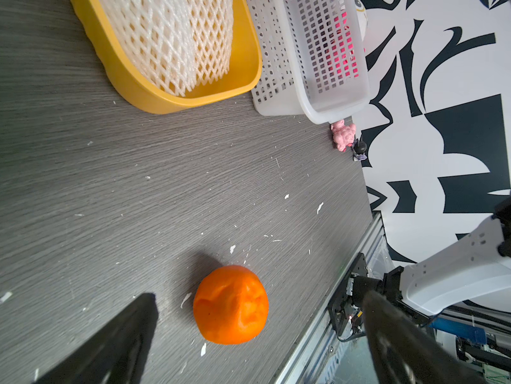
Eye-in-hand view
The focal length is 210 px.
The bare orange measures 3.0 in across.
